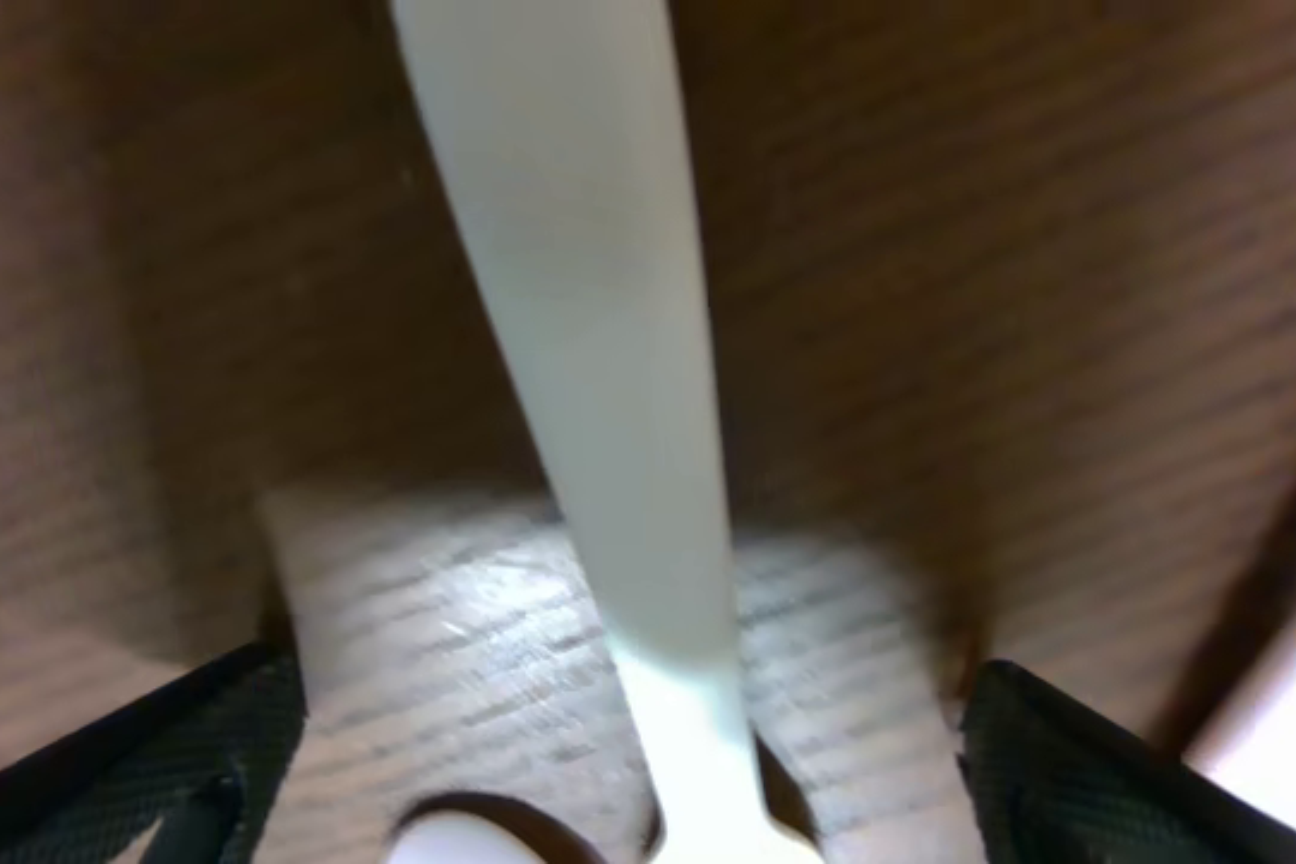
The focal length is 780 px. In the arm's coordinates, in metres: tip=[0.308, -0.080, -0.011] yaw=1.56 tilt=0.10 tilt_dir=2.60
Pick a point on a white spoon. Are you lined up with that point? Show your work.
White spoon: at (543, 75)
Where the gripper would land: (622, 707)
Gap right in the image ≈ -0.008 m
Gap up in the image ≈ 0.071 m
Image right, in the arm's axes = (cos(yaw), sin(yaw)) = (cos(1.56), sin(1.56)) = (0.011, 1.000)
Image up, in the arm's axes = (-sin(yaw), cos(yaw)) = (-1.000, 0.011)
Move = gap right * image right + gap up * image up = -0.008 * (0.011, 1.000) + 0.071 * (-1.000, 0.011) = (-0.071, -0.007) m
Goal = tip + move = (0.308, -0.080) + (-0.071, -0.007) = (0.237, -0.087) m
Length of the move = sqrt((-0.071)^2 + (-0.007)^2) = 0.071 m
Lined up (within 0.02 m)? 0.071 >= 0.02, so no
